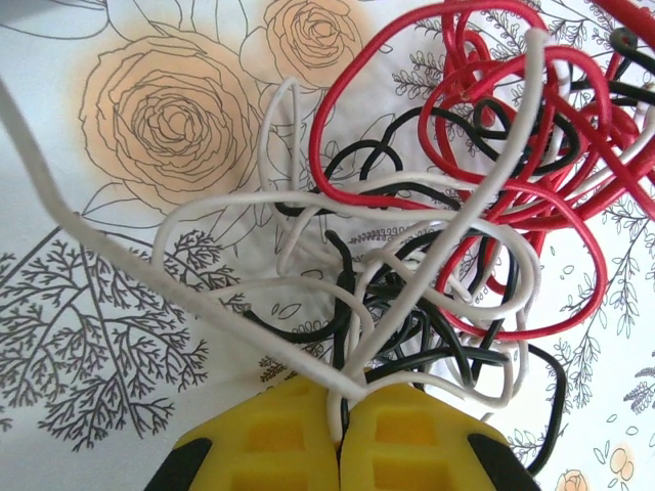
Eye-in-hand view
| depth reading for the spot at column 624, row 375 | 141 millimeters |
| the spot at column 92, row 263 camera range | 81 millimeters |
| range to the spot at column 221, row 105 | 92 millimeters |
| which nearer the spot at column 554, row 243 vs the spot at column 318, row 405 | the spot at column 318, row 405 |
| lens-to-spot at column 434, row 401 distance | 74 millimeters |
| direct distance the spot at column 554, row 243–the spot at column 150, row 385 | 125 millimeters |
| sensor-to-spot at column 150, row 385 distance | 83 millimeters |
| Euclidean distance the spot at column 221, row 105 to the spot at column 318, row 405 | 69 millimeters |
